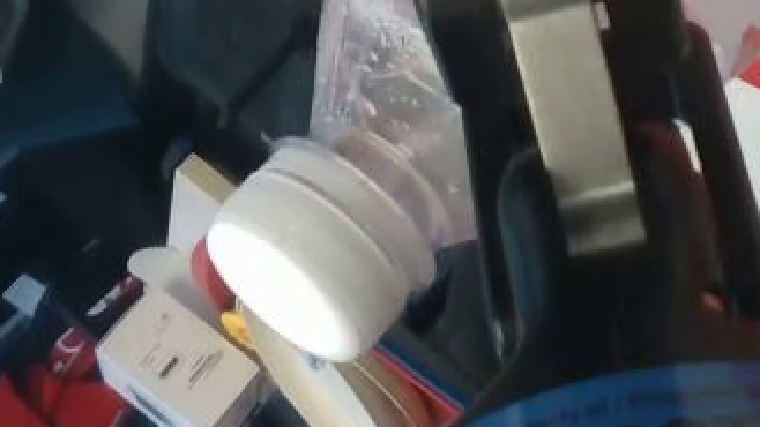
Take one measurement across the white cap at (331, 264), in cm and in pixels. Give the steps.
True size ≈ 3.2 cm
Opposite edges: (243, 186), (393, 319)
Size in pixels = sqrt((393 - 243)^2 + (319 - 186)^2) = 200 px
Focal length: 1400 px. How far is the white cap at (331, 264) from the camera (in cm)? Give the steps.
Distance from the camera = focal length * true size / size in pixels = 1400 * 3.2 / 200 = 22.4 cm
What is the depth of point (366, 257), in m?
0.211
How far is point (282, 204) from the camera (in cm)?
21.5
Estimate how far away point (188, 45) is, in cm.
174.0
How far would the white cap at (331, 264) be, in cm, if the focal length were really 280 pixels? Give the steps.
Distance from the camera = focal length * true size / size in pixels = 280 * 3.2 / 200 = 4.5 cm
